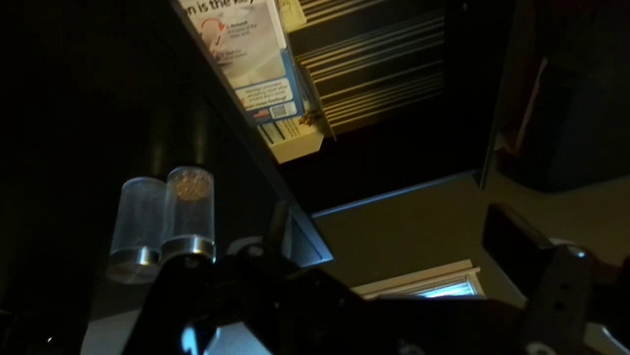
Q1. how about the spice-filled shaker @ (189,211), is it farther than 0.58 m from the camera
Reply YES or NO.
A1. NO.

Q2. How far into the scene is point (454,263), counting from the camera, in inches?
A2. Approx. 71.6 in.

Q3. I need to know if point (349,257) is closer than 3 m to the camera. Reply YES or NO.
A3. YES.

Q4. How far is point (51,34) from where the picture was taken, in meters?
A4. Approx. 0.226 m.

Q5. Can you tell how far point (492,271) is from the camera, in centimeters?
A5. Approx. 176.4 cm.

